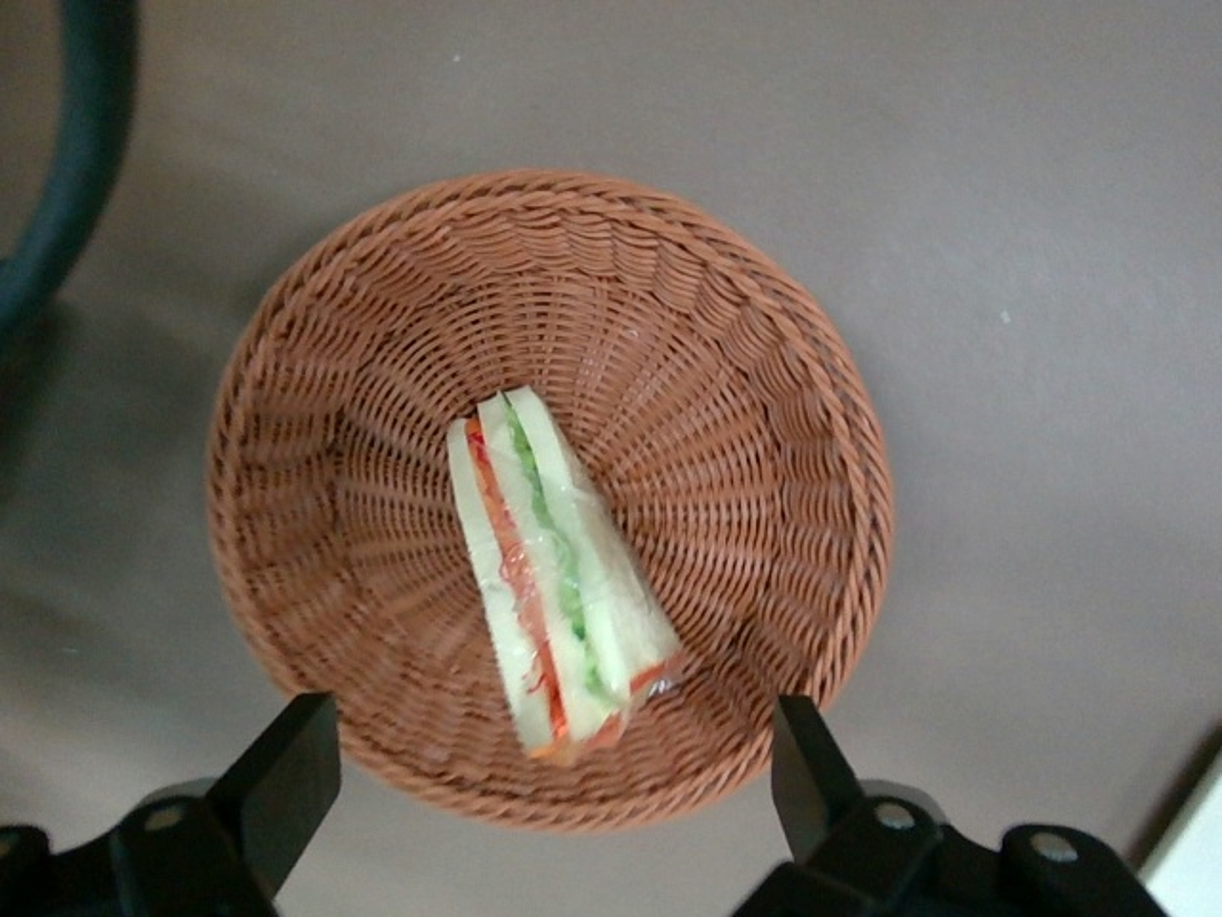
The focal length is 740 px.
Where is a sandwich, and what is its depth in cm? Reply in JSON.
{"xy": [583, 635], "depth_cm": 26.5}
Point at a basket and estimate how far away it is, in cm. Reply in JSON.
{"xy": [694, 373], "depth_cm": 33.0}
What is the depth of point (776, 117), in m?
0.316
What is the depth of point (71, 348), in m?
0.368
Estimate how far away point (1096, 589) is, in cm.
35.2
